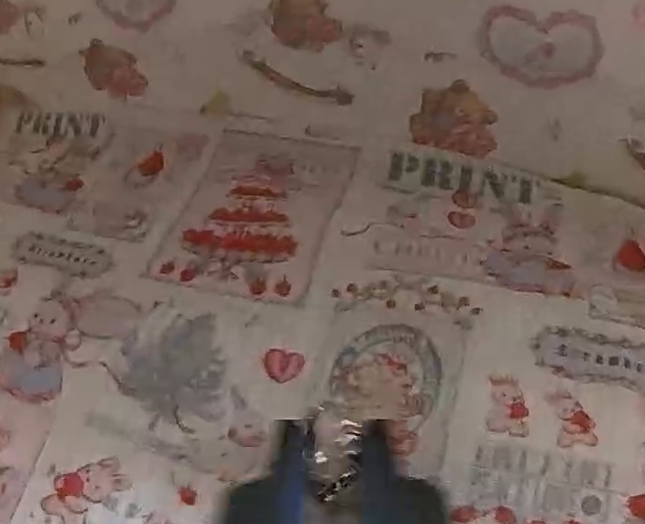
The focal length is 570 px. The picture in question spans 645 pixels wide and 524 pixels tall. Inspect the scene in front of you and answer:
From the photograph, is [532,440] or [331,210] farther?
[331,210]

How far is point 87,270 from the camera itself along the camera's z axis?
0.561 feet

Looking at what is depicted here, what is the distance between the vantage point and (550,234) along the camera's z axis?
0.556 ft

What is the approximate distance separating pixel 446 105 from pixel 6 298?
0.516 ft

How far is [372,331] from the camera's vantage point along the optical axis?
148 millimetres

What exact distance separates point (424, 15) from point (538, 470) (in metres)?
0.127

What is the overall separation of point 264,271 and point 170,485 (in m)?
0.068

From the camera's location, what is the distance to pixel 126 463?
12.8 centimetres

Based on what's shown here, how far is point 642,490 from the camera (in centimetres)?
11.1

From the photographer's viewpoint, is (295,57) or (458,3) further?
(295,57)

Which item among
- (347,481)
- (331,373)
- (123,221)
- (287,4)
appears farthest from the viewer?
(123,221)

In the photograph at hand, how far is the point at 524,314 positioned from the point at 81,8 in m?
0.183

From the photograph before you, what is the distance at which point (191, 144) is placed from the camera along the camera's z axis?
0.689 ft

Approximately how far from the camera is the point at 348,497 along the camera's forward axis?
0.118 metres

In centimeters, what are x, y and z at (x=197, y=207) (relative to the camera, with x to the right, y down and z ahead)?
(-4.2, -1.9, 18.7)

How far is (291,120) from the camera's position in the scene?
0.200 metres

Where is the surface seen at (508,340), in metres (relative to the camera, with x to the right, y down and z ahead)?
(0.049, 0.020, 0.141)

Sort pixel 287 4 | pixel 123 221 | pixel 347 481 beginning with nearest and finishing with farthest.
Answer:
pixel 347 481 < pixel 287 4 < pixel 123 221

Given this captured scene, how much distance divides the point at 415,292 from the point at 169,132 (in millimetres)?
122

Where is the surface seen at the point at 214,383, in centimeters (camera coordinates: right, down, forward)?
(-2.8, 3.1, 14.1)

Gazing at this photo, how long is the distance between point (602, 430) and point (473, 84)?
0.108 meters

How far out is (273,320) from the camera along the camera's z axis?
0.504ft

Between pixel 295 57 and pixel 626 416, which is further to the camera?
pixel 295 57
